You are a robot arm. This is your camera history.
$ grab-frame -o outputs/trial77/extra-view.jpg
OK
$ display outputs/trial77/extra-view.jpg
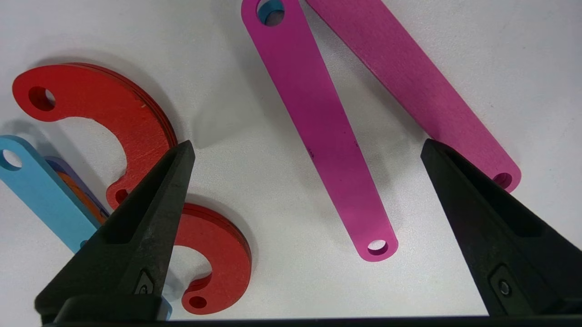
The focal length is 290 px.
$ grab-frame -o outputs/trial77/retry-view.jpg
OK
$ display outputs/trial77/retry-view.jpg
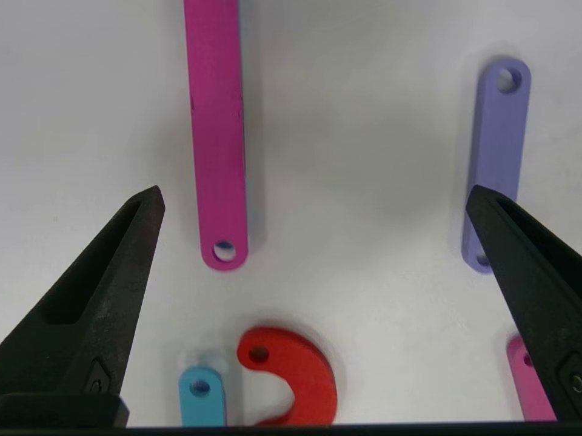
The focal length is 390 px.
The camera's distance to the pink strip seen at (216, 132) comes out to 15.3 centimetres.
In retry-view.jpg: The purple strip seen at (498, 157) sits 15.9 centimetres from the camera.
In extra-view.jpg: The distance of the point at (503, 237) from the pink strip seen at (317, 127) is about 6.8 centimetres.
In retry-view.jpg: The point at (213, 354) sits 18.7 centimetres from the camera.
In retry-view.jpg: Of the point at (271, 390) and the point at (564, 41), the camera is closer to the point at (564, 41).
